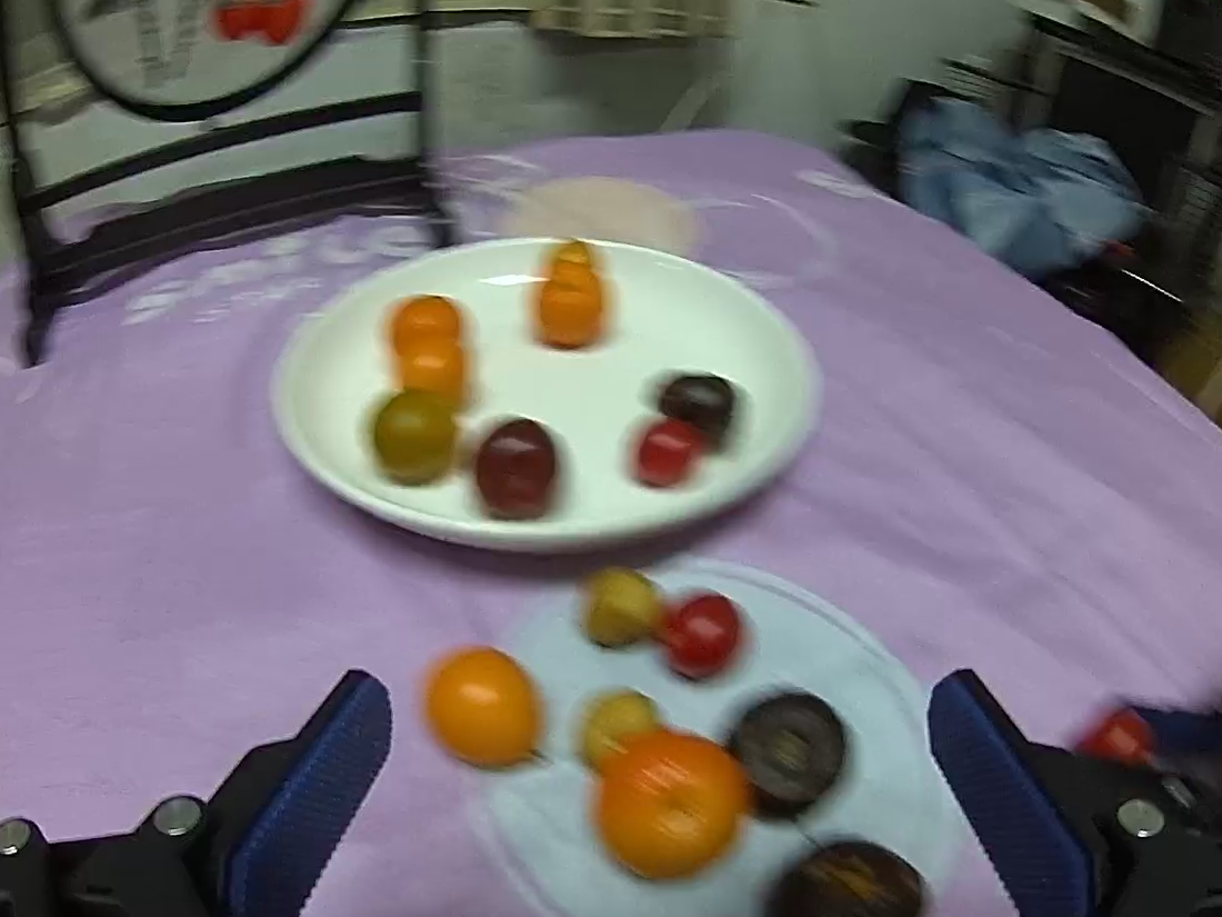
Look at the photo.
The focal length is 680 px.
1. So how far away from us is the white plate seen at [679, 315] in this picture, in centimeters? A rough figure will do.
approx. 39 cm
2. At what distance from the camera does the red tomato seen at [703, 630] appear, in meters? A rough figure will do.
approx. 0.22 m
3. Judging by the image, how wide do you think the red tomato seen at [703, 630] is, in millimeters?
approx. 27 mm
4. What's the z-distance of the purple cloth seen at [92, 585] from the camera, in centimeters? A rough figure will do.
approx. 22 cm
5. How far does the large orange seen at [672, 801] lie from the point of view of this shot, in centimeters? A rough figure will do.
approx. 17 cm
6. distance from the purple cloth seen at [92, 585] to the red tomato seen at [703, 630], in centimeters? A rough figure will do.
approx. 26 cm
